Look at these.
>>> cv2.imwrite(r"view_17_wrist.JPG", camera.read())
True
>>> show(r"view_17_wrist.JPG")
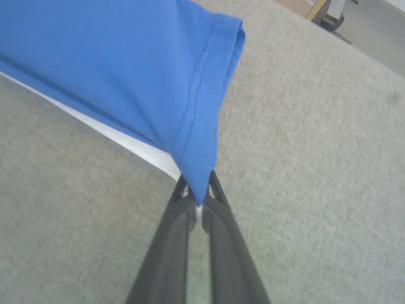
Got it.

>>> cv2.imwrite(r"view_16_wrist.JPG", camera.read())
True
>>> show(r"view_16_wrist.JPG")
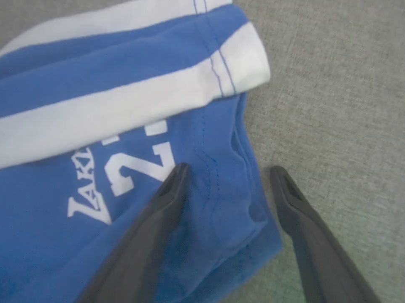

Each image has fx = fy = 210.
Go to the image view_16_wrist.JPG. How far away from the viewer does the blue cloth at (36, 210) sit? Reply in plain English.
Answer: The blue cloth at (36, 210) sits 9.7 cm from the camera.
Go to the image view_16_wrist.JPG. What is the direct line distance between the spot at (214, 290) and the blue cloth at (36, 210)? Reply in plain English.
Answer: distance from the spot at (214, 290) to the blue cloth at (36, 210) is roughly 8.6 cm
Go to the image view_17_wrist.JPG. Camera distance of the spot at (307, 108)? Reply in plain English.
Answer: Judging by eye, the spot at (307, 108) is 15.6 cm from the camera.
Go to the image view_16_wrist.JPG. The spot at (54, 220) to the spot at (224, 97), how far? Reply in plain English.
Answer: The estimated distance from the spot at (224, 97) to the spot at (54, 220) is 9.2 cm.
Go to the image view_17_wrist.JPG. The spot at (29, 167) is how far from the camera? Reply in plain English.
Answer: The distance between the lens and the spot at (29, 167) is 11.4 cm.
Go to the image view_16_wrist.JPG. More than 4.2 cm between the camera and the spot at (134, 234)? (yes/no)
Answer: yes
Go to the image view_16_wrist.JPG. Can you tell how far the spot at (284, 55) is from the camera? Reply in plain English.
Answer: From where the picture was taken, the spot at (284, 55) is about 9.9 cm away.
